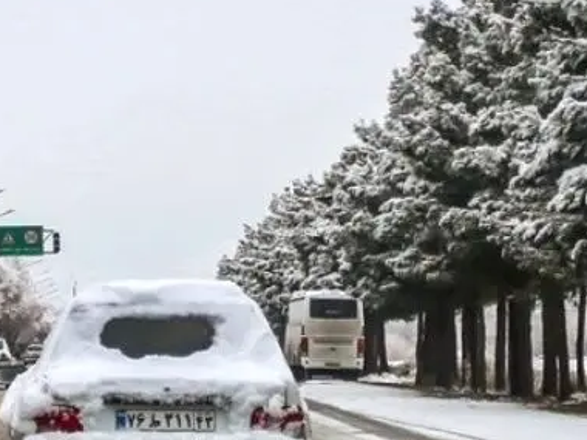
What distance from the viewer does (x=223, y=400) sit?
13.0 metres

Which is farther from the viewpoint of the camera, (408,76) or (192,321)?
(408,76)

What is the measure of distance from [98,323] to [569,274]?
114 ft

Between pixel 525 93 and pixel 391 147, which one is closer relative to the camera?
pixel 525 93

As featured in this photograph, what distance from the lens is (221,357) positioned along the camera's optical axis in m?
13.6

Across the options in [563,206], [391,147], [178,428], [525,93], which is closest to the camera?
[178,428]

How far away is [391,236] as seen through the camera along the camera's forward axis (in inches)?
2618

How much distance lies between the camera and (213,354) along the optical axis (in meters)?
13.7

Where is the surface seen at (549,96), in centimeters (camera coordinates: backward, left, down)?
(-4469, -510, -246)

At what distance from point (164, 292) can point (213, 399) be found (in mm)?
1445

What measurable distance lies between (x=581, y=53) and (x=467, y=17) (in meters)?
20.5

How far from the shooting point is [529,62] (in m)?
52.7

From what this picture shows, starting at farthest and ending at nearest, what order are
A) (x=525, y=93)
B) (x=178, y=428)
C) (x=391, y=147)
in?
(x=391, y=147) > (x=525, y=93) > (x=178, y=428)

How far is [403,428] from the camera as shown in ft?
117

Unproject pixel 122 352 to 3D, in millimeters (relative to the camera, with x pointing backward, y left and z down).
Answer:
(-13612, 1035, 806)

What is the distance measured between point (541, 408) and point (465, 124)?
14.7 metres

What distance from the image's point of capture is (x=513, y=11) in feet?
192

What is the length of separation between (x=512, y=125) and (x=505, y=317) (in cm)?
2214

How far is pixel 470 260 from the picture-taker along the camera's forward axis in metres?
58.9

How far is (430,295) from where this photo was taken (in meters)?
69.3

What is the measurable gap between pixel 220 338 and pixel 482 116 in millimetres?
41624

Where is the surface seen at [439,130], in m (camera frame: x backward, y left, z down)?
(-61.10, -3.98, -2.44)

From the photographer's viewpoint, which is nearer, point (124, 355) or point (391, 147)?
point (124, 355)
